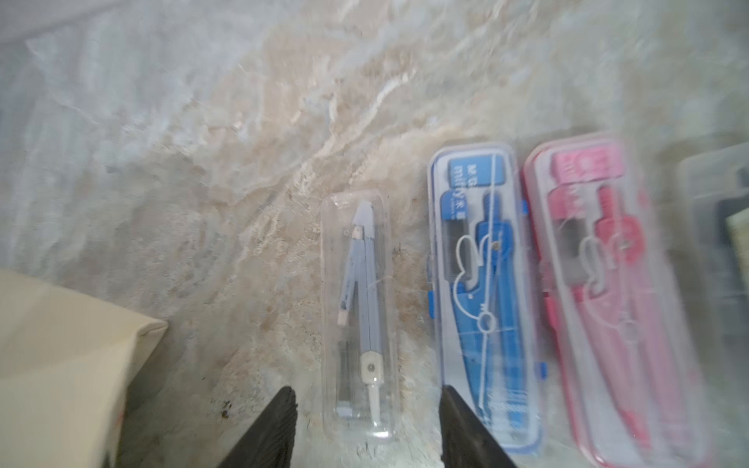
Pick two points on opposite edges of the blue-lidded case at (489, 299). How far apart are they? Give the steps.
Physical span: about 5.6 cm
Opposite edges: (430, 305), (535, 296)
Apparent span = sqrt((535 - 430)^2 + (305 - 296)^2) = 105 px
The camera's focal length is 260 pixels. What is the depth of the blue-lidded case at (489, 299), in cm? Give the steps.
Depth = focal length * physical span / apparent span = 260 * 5.6 / 105 = 13.9 cm
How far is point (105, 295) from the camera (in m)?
0.23
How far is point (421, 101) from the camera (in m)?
0.19
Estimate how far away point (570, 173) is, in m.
0.15
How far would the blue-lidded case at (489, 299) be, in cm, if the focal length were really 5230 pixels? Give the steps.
Depth = focal length * physical span / apparent span = 5230 * 5.6 / 105 = 278.9 cm
